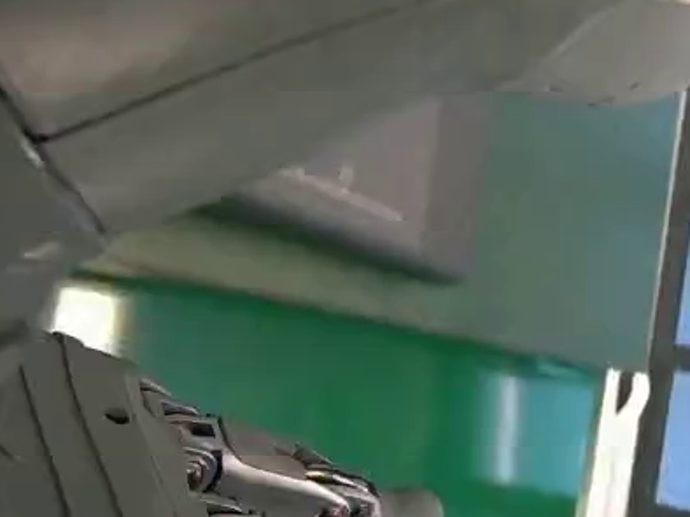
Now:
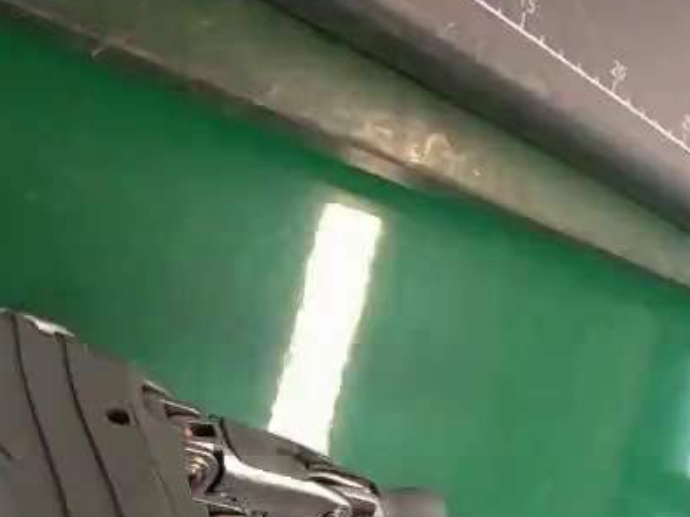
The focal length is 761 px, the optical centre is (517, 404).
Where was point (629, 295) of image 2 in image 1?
[344, 338]
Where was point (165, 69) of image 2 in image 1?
out of view
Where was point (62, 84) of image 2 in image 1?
out of view
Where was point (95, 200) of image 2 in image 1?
out of view
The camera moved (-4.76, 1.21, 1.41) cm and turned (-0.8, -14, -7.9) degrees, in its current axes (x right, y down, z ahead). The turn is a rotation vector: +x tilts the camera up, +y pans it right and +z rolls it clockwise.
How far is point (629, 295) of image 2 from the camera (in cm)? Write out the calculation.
In image 1: (344, 338)
Lens distortion: small
Without the rotation = (344, 338) rotated by (0.8, 14, 7.9) degrees = (543, 319)
Disparity in x = 543 - 629 = -86 px
Pixels from centre = 543 - 517 = 26 px
Depth = (focal length * move right - pixels from centre * move ahead) / disparity = (761 * (-4.76) - 26 * 1.41) / (-86) = (-3622.36 - 36.66) / (-86) = -3659.02 / (-86) = 42.5 cm
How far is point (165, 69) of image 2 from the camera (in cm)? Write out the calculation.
In image 1: out of view, so can't triangulate
Depth ~ 20.6 cm
